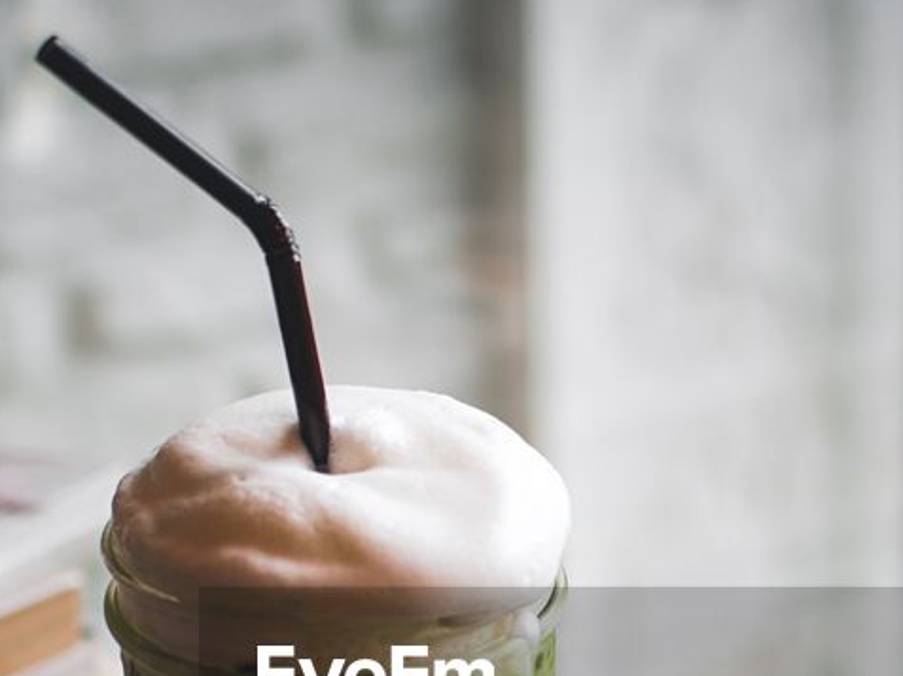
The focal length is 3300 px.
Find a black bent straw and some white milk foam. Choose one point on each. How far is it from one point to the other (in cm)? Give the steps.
Black bent straw: at (241, 213), depth ≈ 62.0 cm
White milk foam: at (356, 515), depth ≈ 57.8 cm
Difference across the image ≈ 6.4 cm
Depth difference = 62.0 - 57.8 = 4.2 cm
Distance = sqrt(difference across the image^2 + depth difference^2) = sqrt(6.4^2 + 4.2^2) = 7.7 cm
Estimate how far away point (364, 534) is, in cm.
57.6
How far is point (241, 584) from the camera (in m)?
0.574
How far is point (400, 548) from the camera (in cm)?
57.7
